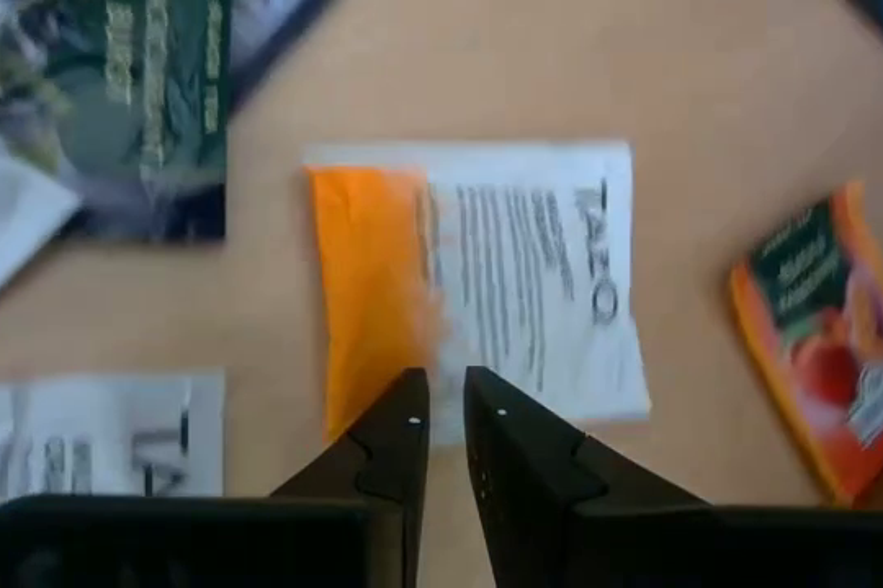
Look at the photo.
Query: My fingers need to get to the dark teal packet @ column 129, row 113. Left or right, up or down, forward or back, by how much each? (in inches) Digits only. Use signs: + is right and up and forward.
Result: -2.2, +2.1, +0.2
Query: My fingers need to get to the white-and-orange packet @ column 506, row 280. Left or right, up or down, forward or back, by how much each? (in inches) Digits only. Positive means right and up and forward.
Result: +0.7, +0.7, +0.8
Query: if the hand moves 0.6 inches straight ahead, does it still fall short of the orange-red packet @ column 826, row 360
Result: Yes.
